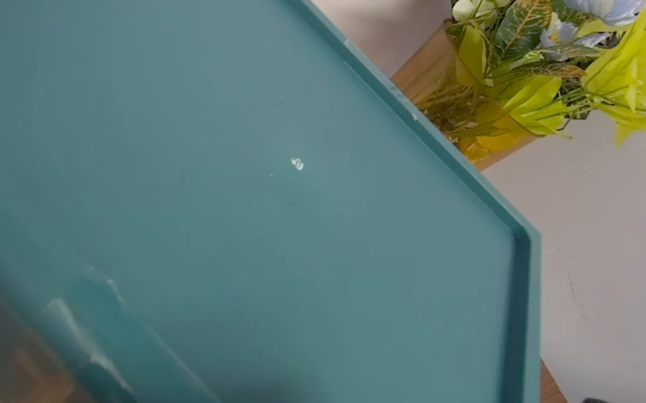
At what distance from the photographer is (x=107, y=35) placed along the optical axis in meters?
0.128

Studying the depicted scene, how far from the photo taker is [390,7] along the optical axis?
0.624 m

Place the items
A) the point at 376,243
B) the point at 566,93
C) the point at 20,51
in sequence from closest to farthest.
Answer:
the point at 20,51, the point at 376,243, the point at 566,93

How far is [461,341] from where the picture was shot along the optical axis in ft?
0.574

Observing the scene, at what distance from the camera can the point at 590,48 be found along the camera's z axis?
1.654ft

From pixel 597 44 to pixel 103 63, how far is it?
51.4 cm

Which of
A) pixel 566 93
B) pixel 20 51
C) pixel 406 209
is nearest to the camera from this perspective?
pixel 20 51

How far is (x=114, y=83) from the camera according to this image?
4.79 inches

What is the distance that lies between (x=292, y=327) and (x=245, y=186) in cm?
4.2

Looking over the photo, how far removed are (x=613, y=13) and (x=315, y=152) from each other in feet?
1.458

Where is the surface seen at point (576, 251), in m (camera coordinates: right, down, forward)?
(0.322, 0.060, 0.716)

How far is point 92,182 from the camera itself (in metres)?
0.102

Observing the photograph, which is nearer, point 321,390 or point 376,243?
point 321,390

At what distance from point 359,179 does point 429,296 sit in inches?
1.82

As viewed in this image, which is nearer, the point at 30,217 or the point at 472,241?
the point at 30,217

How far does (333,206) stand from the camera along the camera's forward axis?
164 millimetres

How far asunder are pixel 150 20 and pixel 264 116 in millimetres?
52

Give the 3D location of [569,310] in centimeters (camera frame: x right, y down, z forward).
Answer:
(31.7, 13.6, 72.4)

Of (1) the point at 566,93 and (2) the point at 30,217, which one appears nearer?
(2) the point at 30,217

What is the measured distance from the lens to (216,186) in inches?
5.16

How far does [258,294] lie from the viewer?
0.123 meters

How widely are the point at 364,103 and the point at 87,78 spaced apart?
0.432 feet

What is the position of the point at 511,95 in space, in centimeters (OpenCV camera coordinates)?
(18.8, -10.6, 53.9)
